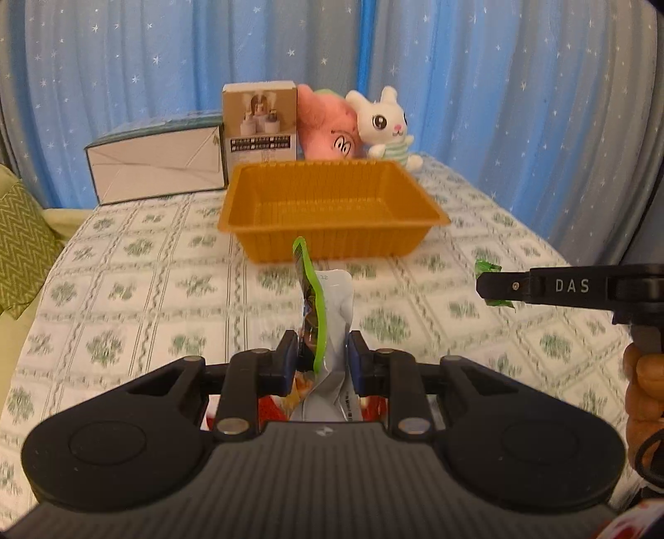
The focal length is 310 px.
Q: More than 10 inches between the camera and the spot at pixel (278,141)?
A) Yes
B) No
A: A)
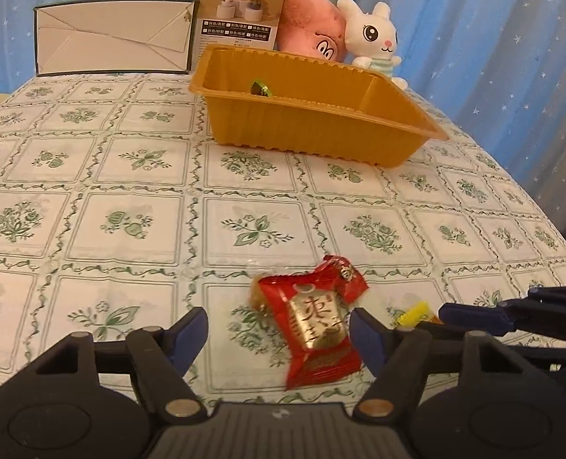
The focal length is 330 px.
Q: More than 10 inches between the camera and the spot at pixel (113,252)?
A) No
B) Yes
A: A)
